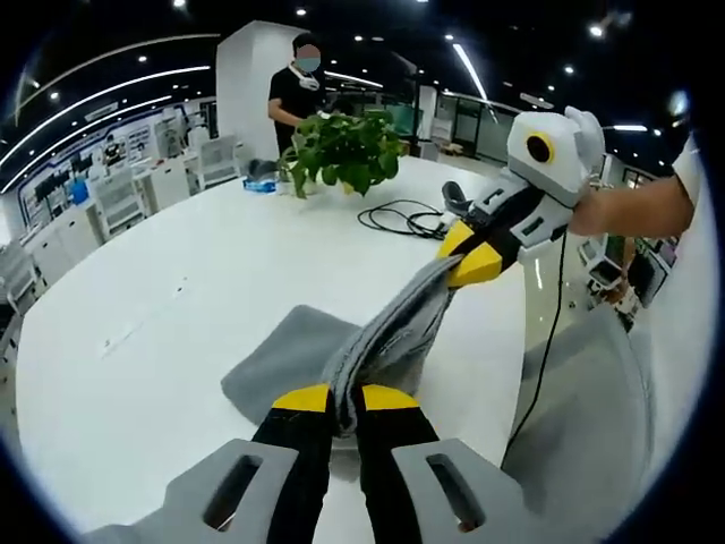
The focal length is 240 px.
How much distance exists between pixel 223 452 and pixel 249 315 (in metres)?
0.336

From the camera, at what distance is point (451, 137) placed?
5213 millimetres

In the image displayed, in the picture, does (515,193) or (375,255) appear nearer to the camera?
(515,193)

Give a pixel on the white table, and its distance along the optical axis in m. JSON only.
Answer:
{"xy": [170, 295], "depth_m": 0.372}

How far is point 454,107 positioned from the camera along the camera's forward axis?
4.702 m

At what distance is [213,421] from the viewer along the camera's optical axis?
21.5 centimetres

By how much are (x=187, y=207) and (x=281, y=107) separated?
91.9 centimetres

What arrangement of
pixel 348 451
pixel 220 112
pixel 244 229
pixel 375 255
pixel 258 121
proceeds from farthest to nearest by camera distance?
1. pixel 220 112
2. pixel 258 121
3. pixel 244 229
4. pixel 375 255
5. pixel 348 451

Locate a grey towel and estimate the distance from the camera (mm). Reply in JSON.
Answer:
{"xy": [297, 351], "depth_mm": 289}

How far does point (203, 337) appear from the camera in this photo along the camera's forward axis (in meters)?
0.312

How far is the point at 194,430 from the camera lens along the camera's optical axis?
7.81 inches

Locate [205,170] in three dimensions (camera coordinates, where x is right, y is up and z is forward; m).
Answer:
(-1.590, 1.136, 2.017)

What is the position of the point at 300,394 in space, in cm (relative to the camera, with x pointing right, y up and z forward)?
(-2.4, -5.1, 9.5)

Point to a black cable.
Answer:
[402,218]

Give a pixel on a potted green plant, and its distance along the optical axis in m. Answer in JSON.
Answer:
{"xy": [346, 153], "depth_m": 0.584}

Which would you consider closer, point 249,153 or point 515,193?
point 515,193

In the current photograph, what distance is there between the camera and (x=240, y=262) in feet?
1.528

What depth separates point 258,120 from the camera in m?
2.247

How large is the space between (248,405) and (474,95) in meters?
7.036

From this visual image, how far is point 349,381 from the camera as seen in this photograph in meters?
0.106

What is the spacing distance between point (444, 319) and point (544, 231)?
0.821 feet
